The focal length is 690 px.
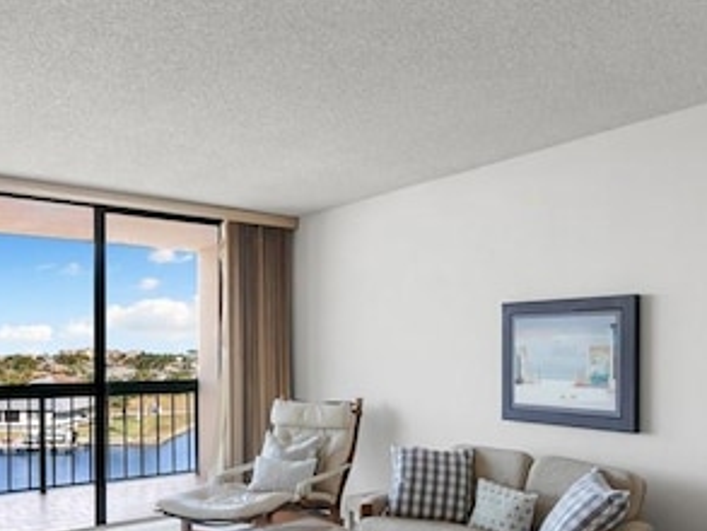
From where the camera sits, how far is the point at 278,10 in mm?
2446

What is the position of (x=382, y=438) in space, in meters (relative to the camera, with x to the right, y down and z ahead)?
(0.22, 1.30, 5.01)

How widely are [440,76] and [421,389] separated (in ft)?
7.89

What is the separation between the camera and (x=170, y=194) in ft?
17.0

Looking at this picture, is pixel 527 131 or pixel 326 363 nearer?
pixel 527 131

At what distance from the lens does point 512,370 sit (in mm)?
4052

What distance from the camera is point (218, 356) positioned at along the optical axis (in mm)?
5739

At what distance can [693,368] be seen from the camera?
3.25 m

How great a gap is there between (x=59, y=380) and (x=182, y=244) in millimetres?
1502

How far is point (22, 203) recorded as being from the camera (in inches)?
204

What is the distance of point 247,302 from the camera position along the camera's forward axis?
576 cm

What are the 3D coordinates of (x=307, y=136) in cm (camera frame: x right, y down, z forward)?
(-24, -67, 383)

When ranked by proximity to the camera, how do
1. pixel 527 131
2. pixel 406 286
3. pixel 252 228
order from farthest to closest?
1. pixel 252 228
2. pixel 406 286
3. pixel 527 131

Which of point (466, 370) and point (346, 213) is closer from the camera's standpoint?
point (466, 370)

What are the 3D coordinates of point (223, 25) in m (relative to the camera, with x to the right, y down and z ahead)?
(-0.46, -0.82, 2.55)

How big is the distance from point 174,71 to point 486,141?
5.82ft

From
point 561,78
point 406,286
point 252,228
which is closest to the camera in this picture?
point 561,78

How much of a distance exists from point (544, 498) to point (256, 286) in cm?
314

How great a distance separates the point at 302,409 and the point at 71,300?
2.09 meters

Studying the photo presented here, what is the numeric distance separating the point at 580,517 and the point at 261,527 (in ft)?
5.36

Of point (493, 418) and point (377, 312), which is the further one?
point (377, 312)

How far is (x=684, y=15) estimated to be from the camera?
250 cm

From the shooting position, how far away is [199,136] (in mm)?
3808
